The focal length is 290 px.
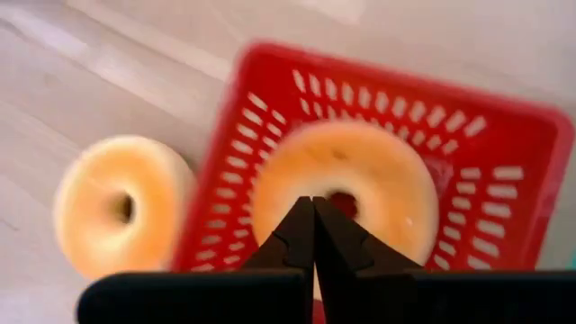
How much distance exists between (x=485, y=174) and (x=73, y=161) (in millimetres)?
235

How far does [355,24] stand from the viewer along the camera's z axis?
0.160 meters

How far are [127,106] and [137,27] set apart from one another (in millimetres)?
53

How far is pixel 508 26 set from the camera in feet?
0.469

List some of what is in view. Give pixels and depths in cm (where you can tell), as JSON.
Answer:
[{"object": "red mesh basket", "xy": [504, 171]}, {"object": "glazed doughnut", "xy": [378, 180], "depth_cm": 12.0}]

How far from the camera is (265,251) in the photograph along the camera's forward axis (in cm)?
6.5

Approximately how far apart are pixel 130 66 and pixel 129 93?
1.8cm

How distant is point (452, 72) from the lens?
14.7cm

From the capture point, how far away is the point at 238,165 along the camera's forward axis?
0.431 feet

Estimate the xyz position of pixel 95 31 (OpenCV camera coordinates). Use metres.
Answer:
(-0.130, -0.087, 0.198)

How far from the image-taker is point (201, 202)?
0.390ft

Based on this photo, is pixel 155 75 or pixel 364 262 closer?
pixel 364 262

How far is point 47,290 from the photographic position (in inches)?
7.37

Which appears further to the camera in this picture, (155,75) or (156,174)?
(155,75)

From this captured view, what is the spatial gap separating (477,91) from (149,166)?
16.8cm

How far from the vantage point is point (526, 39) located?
0.141m

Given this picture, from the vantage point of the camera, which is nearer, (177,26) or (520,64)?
(520,64)

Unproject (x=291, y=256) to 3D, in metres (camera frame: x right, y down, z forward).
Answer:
(0.001, 0.021, 0.063)
